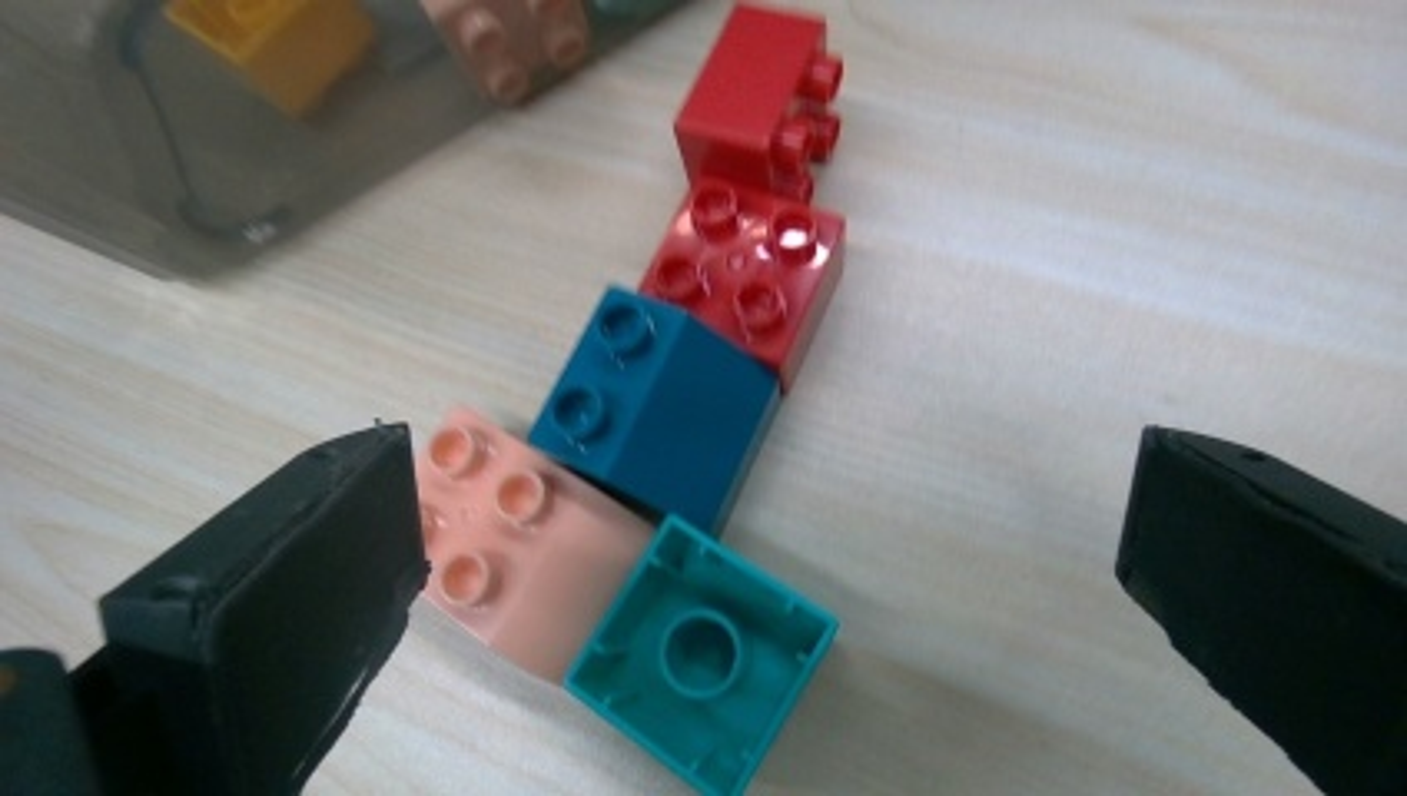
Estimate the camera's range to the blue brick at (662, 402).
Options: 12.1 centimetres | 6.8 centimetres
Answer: 12.1 centimetres
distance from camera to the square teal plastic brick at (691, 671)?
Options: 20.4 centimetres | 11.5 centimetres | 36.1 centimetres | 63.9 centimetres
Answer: 11.5 centimetres
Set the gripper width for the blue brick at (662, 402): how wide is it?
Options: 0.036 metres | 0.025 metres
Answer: 0.036 metres
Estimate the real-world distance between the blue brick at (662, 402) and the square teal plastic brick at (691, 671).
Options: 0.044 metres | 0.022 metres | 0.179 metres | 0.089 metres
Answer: 0.044 metres
